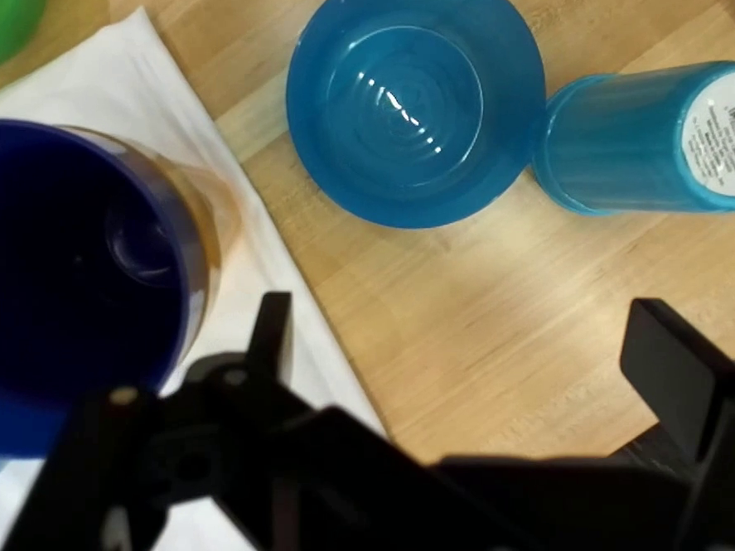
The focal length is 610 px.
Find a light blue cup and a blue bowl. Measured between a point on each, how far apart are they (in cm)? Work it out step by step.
Light blue cup: pixel (632, 141), depth ≈ 23.7 cm
Blue bowl: pixel (416, 96), depth ≈ 32.4 cm
Offset in the image plane ≈ 8.5 cm
Depth offset = 32.4 − 23.7 = 8.7 cm
Straight-line distance = √(offset in the image plane² + depth offset²) = √(8.5² + 8.7²) = 12.2 cm
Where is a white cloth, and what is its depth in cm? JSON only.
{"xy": [317, 343], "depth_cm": 34.2}
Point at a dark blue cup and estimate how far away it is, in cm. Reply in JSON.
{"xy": [10, 287], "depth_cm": 21.0}
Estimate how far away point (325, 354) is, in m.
0.343
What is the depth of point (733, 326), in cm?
34.7
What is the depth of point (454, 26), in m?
0.306
